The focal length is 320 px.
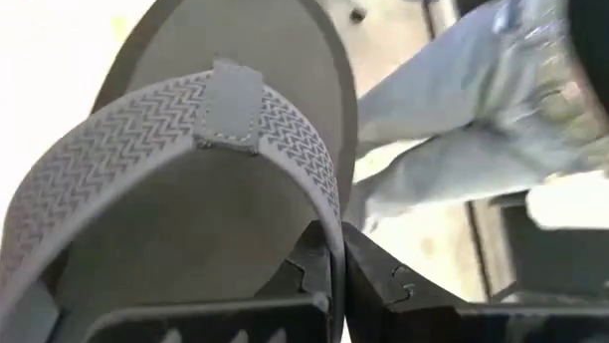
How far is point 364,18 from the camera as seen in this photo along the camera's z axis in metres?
1.62

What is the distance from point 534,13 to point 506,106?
0.14 m

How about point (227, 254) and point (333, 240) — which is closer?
point (333, 240)

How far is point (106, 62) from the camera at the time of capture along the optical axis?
20.6 centimetres

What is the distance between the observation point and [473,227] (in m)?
1.75

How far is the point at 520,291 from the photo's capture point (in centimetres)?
177.1

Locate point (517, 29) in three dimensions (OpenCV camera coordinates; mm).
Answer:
(342, -227, 514)

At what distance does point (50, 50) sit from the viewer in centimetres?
19.0

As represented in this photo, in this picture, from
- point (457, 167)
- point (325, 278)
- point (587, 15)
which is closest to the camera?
point (325, 278)

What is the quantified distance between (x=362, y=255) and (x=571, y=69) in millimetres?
556

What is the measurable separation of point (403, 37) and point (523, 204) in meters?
1.14

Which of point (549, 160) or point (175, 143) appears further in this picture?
point (549, 160)

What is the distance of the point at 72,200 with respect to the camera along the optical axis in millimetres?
71

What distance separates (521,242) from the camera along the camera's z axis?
1773mm

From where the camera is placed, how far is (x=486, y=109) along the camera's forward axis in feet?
1.88

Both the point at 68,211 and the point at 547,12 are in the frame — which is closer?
the point at 68,211

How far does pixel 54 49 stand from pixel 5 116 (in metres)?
0.05

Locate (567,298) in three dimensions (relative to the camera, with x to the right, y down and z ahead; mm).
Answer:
(1316, 634, 1583)

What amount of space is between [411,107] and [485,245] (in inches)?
55.69

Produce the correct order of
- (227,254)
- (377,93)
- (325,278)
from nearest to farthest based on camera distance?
(325,278), (227,254), (377,93)

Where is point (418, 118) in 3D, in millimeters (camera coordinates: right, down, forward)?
(242, -113, 686)

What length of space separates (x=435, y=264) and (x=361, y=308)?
161.2 centimetres

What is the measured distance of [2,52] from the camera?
0.585 feet
